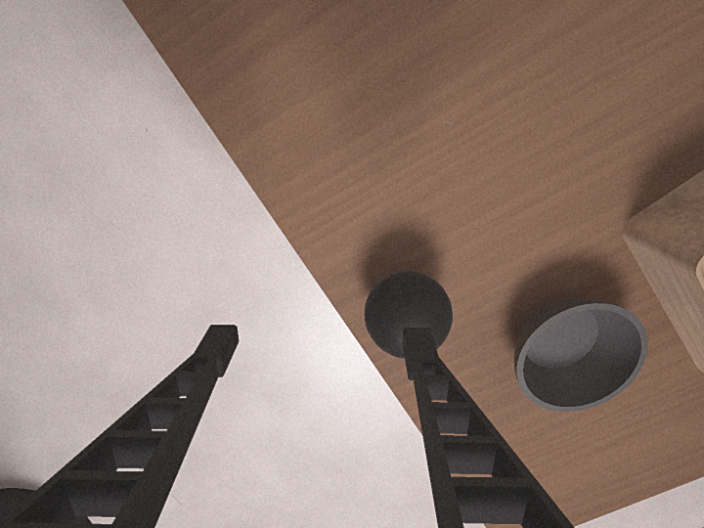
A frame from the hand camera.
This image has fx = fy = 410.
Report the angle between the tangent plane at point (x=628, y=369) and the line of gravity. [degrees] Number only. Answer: 13
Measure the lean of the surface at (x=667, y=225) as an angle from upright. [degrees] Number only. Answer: 0
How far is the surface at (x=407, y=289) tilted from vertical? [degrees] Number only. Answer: 28
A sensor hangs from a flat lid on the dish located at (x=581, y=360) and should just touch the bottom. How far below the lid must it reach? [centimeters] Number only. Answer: 2.2
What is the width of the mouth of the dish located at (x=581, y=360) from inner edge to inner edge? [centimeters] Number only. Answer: 6.1
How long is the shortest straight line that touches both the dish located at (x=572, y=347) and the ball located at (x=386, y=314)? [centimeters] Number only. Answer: 4.1
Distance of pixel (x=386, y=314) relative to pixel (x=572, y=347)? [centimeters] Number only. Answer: 12.6
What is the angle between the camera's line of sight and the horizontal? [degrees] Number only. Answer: 67
